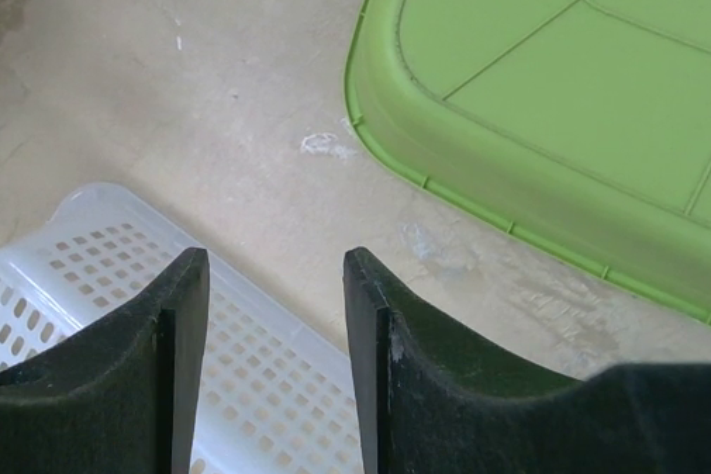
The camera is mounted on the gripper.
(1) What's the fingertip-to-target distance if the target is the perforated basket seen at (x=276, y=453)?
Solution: around 15.5cm
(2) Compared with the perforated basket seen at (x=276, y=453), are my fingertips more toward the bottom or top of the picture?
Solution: top
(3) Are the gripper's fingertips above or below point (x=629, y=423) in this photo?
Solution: above
